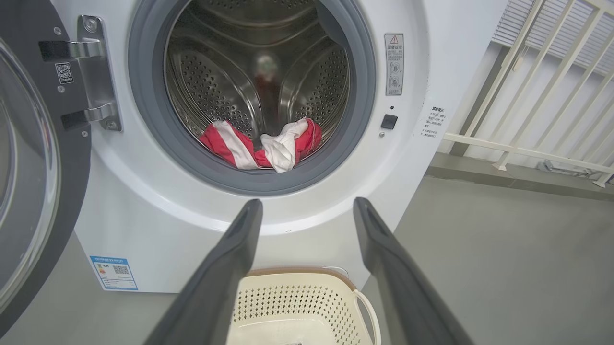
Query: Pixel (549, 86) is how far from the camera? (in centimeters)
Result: Roughly 118.2 centimeters.
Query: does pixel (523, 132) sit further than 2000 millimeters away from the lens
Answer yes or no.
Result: No.
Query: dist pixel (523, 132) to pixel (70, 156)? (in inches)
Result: Roughly 74.0 inches.
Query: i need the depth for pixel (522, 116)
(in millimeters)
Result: Roughly 1308 millimeters.
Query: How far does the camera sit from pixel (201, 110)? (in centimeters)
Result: Roughly 43.0 centimeters.
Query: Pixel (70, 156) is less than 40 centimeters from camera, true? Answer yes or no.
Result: Yes.
